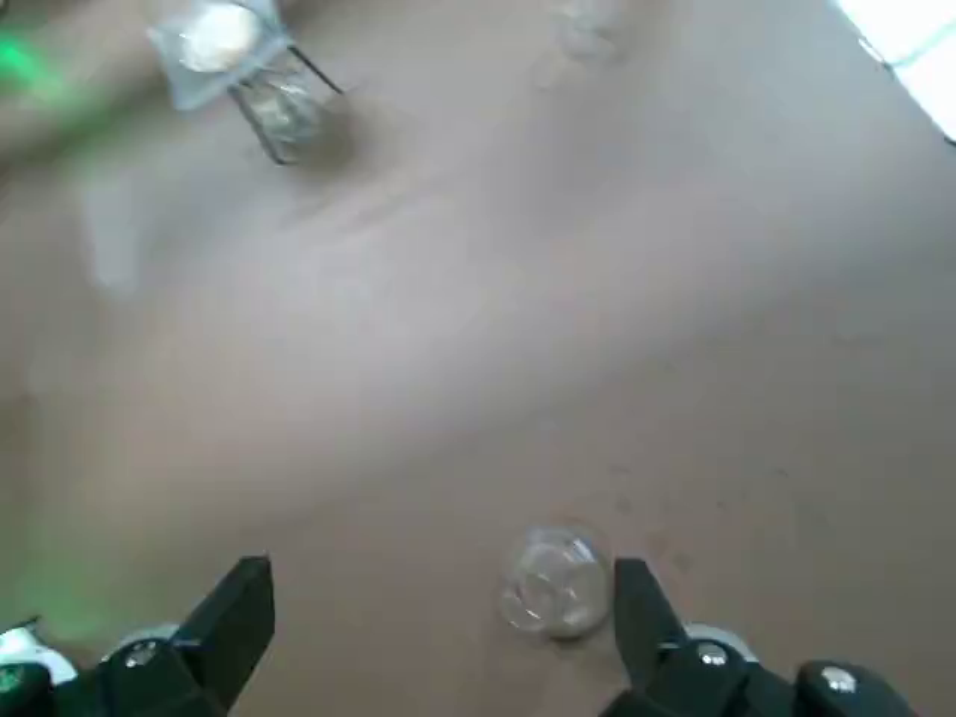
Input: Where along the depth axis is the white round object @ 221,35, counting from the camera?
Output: Roughly 0.566 metres from the viewpoint.
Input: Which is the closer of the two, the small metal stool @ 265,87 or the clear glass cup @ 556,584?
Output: The clear glass cup is closest.
